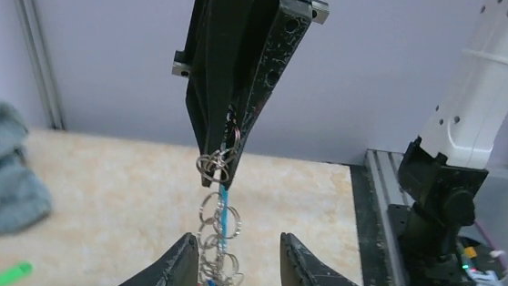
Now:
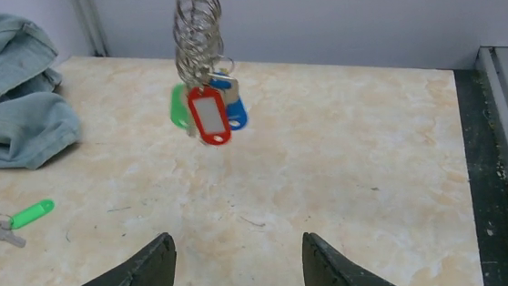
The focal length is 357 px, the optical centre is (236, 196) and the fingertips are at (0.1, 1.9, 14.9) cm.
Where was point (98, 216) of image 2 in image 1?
[76, 277]
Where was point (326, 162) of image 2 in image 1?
[260, 234]
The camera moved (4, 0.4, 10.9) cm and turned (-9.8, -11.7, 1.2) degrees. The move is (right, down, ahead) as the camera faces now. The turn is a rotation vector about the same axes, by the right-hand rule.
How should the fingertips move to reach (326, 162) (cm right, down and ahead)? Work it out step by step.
In image 1: (260, 234)
Lens distortion: small, but the shift is too small to rely on once the turn is undone
Estimated depth ≈ 39.0 cm
Right of the camera = (x - centre x) × depth / focal length = (326 - 236) × 39.0 / 357 = 9.8 cm
Down from the camera = (y - centre y) × depth / focal length = (162 - 196) × 39.0 / 357 = -3.7 cm
From the fingertips = (right, down, depth) - fingertips = (9.8, -3.7, 39.0) - (0.1, 1.9, 14.9) = (9.7, -5.6, 24.1) cm
If I closed now, would that point be between the fingertips? no
